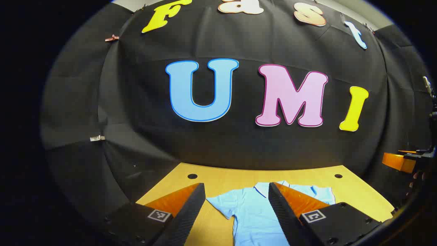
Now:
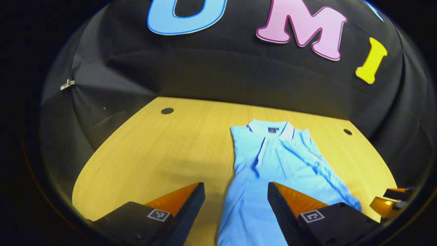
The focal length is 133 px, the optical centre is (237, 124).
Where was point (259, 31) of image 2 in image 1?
[257, 118]
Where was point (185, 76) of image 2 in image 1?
[204, 150]
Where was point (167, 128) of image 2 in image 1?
hidden
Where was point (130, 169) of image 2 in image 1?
hidden
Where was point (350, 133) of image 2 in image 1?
[340, 177]
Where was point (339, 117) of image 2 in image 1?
[331, 165]
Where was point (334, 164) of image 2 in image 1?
hidden
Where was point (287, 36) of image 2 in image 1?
[278, 119]
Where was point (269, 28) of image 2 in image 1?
[264, 114]
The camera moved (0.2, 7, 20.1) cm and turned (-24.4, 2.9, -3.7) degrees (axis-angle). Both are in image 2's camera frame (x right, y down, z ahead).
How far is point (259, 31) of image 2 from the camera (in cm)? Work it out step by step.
Same point in image 1: (257, 118)
Lens distortion: too large to triangulate
Depth ~ 32.3 cm
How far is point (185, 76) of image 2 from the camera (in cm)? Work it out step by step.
Same point in image 1: (204, 150)
Lens distortion: too large to triangulate
Depth ~ 47.9 cm
